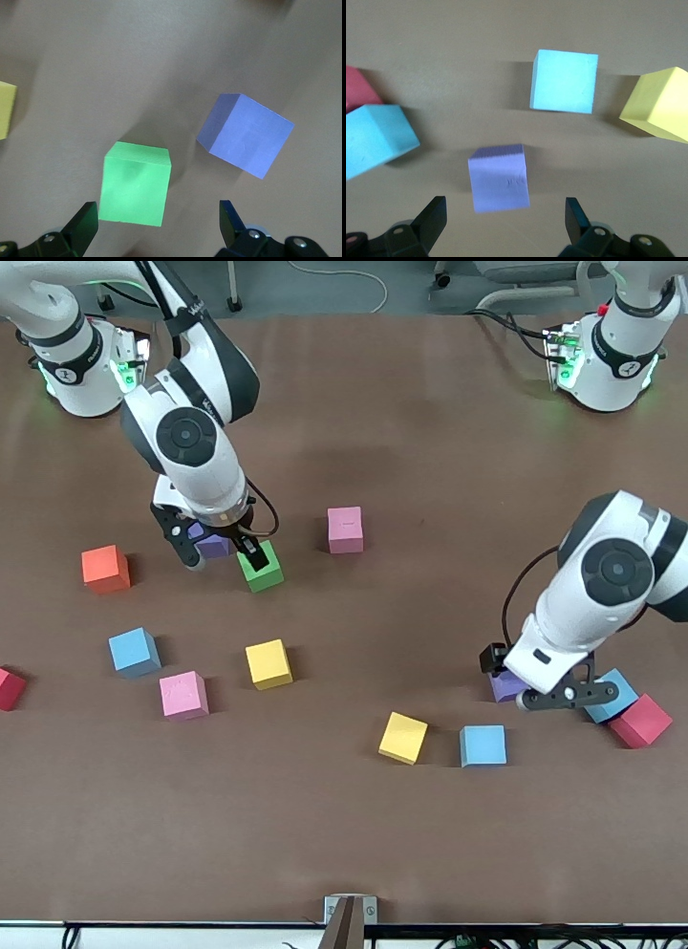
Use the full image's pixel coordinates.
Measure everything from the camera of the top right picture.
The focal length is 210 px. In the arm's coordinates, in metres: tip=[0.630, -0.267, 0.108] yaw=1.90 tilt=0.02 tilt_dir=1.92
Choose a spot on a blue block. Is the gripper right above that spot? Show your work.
Blue block: at (372, 139)
Spot straight below the gripper: (507, 185)
Offset right in the image ≈ -0.140 m
Offset up in the image ≈ 0.051 m
Image right, in the arm's axes = (cos(yaw), sin(yaw)) = (cos(1.90), sin(1.90)) = (-0.323, 0.946)
Image up, in the arm's axes = (-sin(yaw), cos(yaw)) = (-0.946, -0.323)
Move = offset right * image right + offset up * image up = -0.140 * (-0.323, 0.946) + 0.051 * (-0.946, -0.323) = (-0.003, -0.149) m
New position = tip + move = (0.630, -0.267) + (-0.003, -0.149) = (0.627, -0.416) m
Length of the move = sqrt((-0.003)^2 + (-0.149)^2) = 0.149 m
Lined up (within 0.02 m)? 0.149 >= 0.02, so no
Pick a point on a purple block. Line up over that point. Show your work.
Purple block: at (499, 178)
Spot straight below the gripper: (507, 185)
Offset right in the image ≈ -0.009 m
Offset up in the image ≈ 0.007 m
Image right, in the arm's axes = (cos(yaw), sin(yaw)) = (cos(1.90), sin(1.90)) = (-0.323, 0.946)
Image up, in the arm's axes = (-sin(yaw), cos(yaw)) = (-0.946, -0.323)
Move = offset right * image right + offset up * image up = -0.009 * (-0.323, 0.946) + 0.007 * (-0.946, -0.323) = (-0.004, -0.011) m
New position = tip + move = (0.630, -0.267) + (-0.004, -0.011) = (0.626, -0.278) m
Length of the move = sqrt((-0.004)^2 + (-0.011)^2) = 0.012 m
Lined up to begin with (within 0.02 m)? 0.012 < 0.02, so yes
